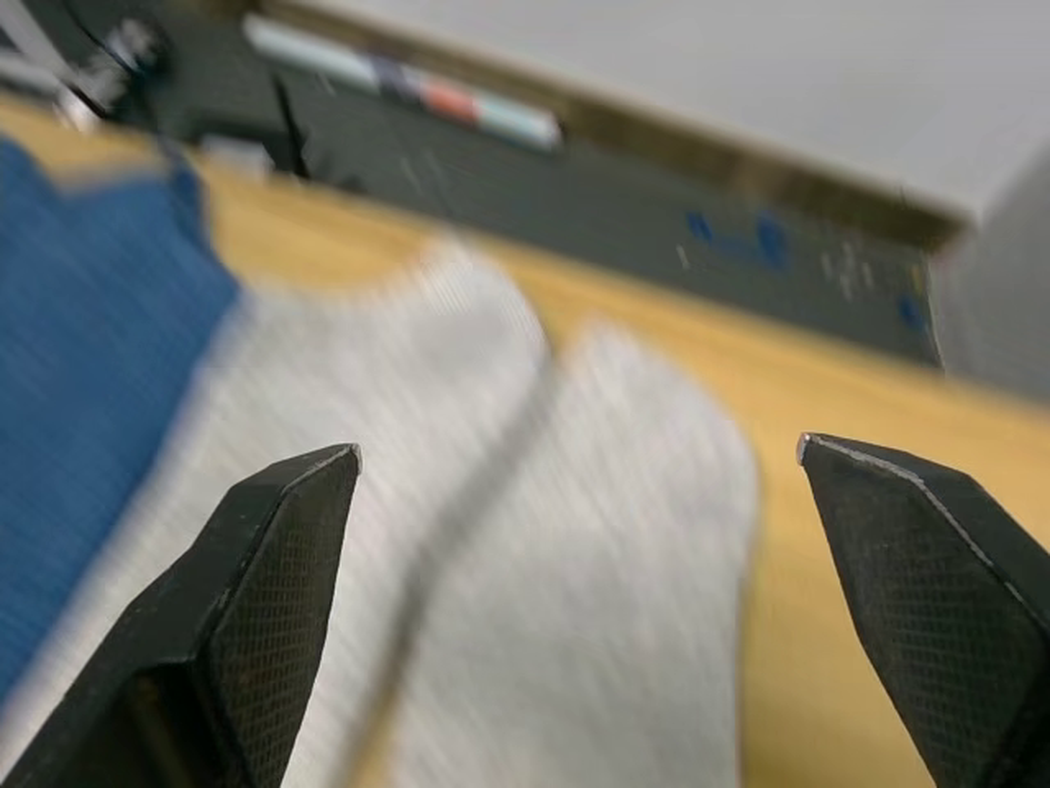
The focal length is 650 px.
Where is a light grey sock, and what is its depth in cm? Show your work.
Location: (620, 616)
Opposite edges: (458, 554), (743, 575)
Span in pixels = sqrt((743 - 458)^2 + (575 - 554)^2) = 286 px
Actual span: about 8.3 cm
Distance from the camera = focal length * actual span / span in pixels = 650 * 8.3 / 286 = 18.9 cm
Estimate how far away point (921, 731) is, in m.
0.074
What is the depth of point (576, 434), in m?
0.208
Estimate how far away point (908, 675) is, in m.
0.077
